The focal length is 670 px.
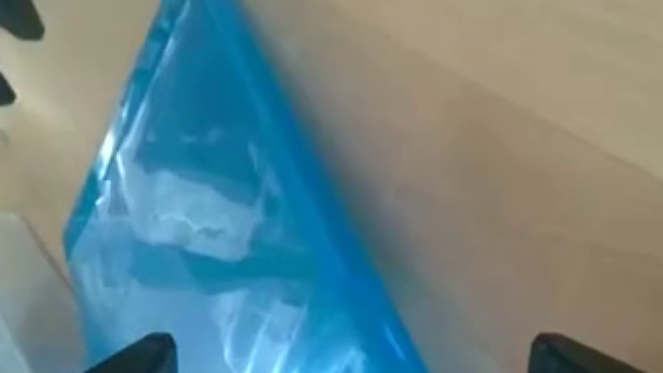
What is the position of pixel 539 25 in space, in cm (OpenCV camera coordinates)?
(4.0, -3.1, 13.5)

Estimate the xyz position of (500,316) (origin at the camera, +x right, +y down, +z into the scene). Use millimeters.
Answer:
(34, 27, 136)

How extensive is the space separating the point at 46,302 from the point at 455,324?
0.227 metres

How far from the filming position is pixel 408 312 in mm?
154

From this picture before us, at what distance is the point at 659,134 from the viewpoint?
4.57 inches

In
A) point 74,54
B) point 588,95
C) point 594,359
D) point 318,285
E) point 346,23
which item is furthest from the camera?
point 74,54

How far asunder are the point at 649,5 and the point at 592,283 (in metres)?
0.049

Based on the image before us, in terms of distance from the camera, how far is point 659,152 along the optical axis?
0.116 m

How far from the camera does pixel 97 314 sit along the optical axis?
0.231m

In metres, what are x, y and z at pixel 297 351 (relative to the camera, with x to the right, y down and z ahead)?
(-0.008, 0.038, 0.149)

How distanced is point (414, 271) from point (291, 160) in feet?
0.131

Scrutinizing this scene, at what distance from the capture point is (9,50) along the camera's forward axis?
1.240 ft

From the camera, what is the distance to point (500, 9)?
0.464 ft

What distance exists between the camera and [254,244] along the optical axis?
0.541 feet

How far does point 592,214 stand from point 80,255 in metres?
0.189

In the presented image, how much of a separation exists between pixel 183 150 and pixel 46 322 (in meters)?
0.145

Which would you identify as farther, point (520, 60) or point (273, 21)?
point (273, 21)

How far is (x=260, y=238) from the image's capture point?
164 mm

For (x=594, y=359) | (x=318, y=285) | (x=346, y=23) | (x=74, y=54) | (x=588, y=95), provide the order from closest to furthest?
(x=594, y=359)
(x=588, y=95)
(x=318, y=285)
(x=346, y=23)
(x=74, y=54)

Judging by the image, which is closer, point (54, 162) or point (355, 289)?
point (355, 289)

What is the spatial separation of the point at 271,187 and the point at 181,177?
0.145ft

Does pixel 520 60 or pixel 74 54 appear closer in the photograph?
pixel 520 60

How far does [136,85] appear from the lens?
22.5 centimetres
